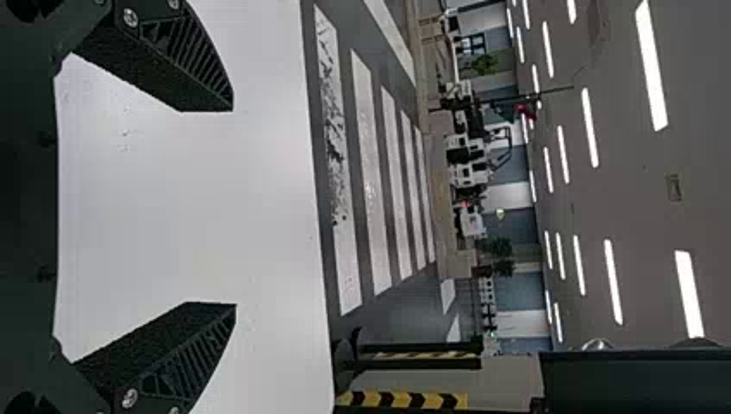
> Which is further off, the point at (406, 94) or the point at (576, 235)?
the point at (576, 235)
> Which is further off, the point at (674, 107) or the point at (500, 268)?
the point at (500, 268)
> Which is further off, the point at (604, 106) or the point at (423, 114)?
the point at (423, 114)
> What is the direct line distance between the point at (604, 106) and the point at (406, 94)?
~2.8 m
> how far away is the point at (64, 88) from the camera in this shot
~0.3 m
> Distance from the point at (500, 268) to the point at (674, 107)?
~9.6 m
